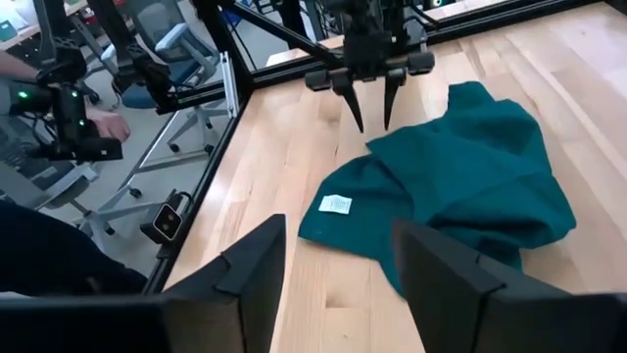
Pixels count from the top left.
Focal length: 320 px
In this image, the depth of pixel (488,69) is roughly 53 cm.
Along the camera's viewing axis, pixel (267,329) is 8 cm out.
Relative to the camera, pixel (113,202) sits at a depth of 200 cm.
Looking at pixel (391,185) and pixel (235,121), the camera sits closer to pixel (391,185).
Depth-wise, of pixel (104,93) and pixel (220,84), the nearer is pixel (220,84).
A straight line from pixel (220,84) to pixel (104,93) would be 355 cm long.
